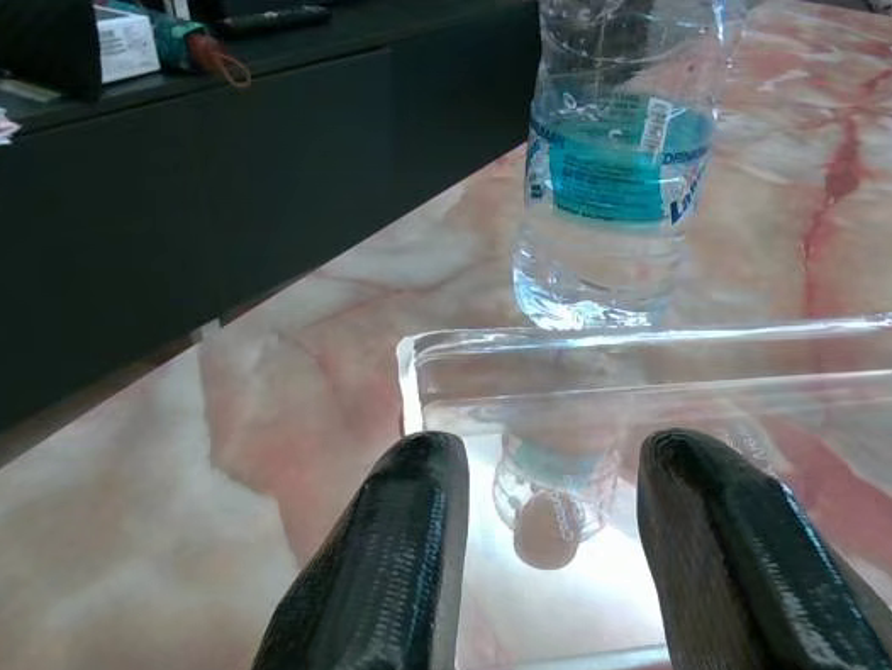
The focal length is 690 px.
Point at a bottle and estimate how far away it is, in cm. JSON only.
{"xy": [633, 68], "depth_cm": 17.0}
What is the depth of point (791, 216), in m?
0.300
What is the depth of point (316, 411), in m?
0.191
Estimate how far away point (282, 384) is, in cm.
19.9
